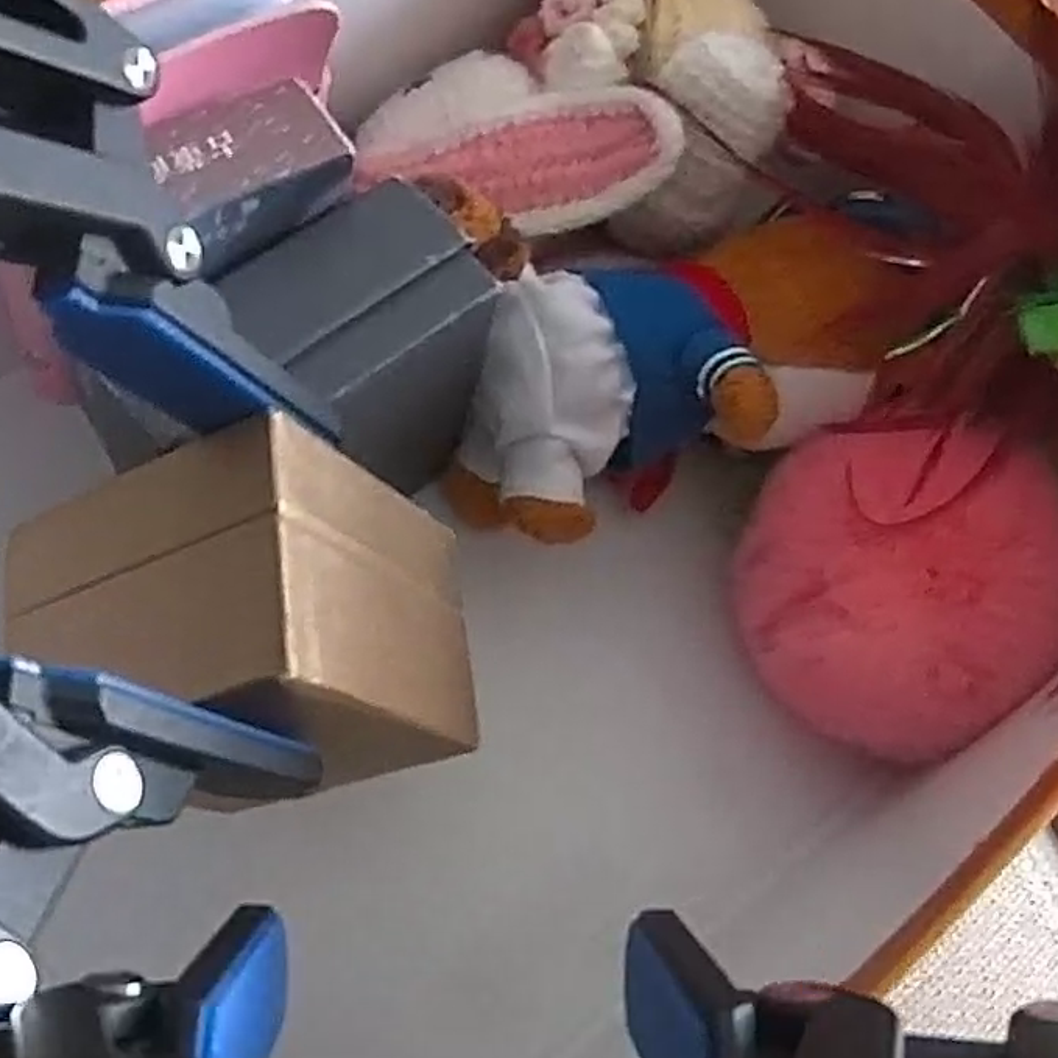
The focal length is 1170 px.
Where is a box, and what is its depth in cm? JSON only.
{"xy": [248, 577], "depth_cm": 16.6}
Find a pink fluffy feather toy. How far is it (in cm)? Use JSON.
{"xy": [915, 577], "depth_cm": 22.2}
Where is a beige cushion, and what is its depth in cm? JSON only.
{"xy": [1027, 943], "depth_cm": 28.1}
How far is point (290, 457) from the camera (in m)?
0.173
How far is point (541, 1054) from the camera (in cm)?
24.2
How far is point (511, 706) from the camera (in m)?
0.264
